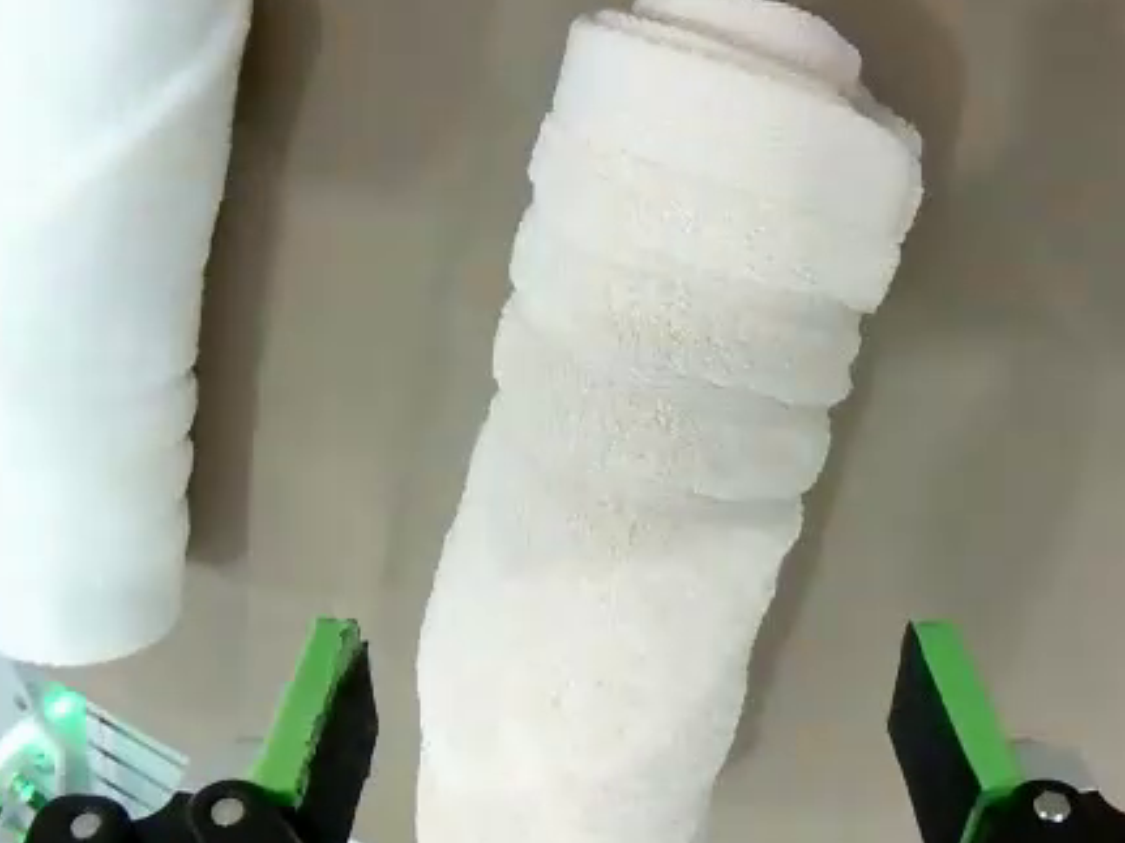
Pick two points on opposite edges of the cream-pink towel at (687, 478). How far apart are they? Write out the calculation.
Physical size: about 6.4 cm
Edges: (487, 417), (801, 513)
Size in pixels = sqrt((801 - 487)^2 + (513 - 417)^2) = 328 px
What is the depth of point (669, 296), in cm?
15.7
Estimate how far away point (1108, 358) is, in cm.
20.4
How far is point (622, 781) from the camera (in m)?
0.185
